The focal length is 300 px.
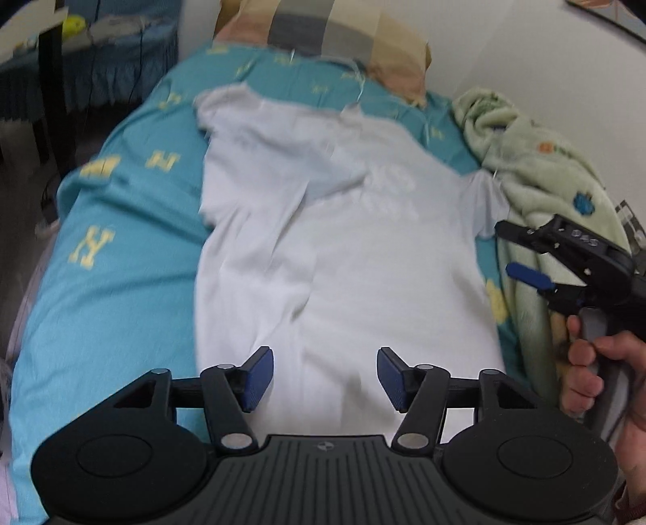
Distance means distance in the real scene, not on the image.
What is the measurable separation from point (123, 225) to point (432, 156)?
1.877 feet

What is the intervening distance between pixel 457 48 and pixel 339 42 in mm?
663

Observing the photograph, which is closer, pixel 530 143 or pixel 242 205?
pixel 242 205

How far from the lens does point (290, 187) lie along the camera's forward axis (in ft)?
1.00

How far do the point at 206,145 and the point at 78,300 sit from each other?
26.3cm

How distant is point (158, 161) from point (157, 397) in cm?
34.4

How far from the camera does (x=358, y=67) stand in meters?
0.77

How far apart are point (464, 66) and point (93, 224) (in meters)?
1.53

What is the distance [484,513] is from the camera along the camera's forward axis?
37 mm

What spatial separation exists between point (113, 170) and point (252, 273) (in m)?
0.22

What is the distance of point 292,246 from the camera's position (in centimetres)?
27.3

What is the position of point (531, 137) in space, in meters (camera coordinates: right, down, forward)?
(0.469, -0.326, 0.508)

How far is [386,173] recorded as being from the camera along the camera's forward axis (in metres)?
0.45

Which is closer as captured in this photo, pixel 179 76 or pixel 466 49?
pixel 179 76

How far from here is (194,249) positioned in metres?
0.27

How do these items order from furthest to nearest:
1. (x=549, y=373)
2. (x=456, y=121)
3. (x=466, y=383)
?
(x=456, y=121) → (x=549, y=373) → (x=466, y=383)

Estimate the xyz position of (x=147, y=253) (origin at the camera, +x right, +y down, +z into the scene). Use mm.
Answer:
(-169, -27, 251)

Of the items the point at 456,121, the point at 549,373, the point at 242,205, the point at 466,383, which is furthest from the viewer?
the point at 456,121

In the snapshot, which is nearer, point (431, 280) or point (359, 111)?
point (431, 280)

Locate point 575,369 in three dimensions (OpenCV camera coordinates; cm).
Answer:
(21.4, 7.5, 18.3)

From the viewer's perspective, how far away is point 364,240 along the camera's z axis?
34.3 centimetres

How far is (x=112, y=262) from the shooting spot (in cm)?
23.3

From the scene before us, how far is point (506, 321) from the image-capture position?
41.2cm
